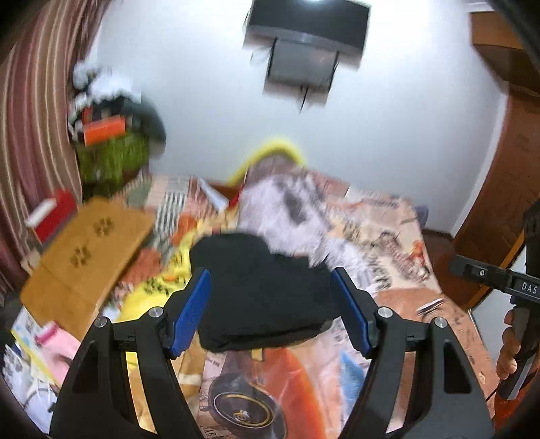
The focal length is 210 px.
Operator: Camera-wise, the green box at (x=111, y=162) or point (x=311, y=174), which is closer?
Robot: Closer: point (x=311, y=174)
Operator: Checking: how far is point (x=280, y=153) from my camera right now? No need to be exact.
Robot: Maybe 138 cm.
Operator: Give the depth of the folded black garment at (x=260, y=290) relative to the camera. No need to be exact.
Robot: Roughly 36 cm from the viewpoint.
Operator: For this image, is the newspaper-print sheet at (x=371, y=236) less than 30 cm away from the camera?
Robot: no
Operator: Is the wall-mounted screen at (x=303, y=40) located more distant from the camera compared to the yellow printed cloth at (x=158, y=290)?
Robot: yes
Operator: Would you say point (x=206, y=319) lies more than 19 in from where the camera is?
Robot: no
